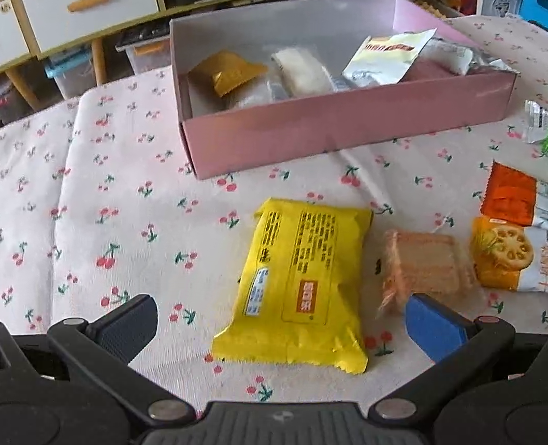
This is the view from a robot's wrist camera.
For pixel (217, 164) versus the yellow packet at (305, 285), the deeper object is pixel (217, 164).
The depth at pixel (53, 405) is 5.5 centimetres.
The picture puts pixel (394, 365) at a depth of 15.4 centimetres.
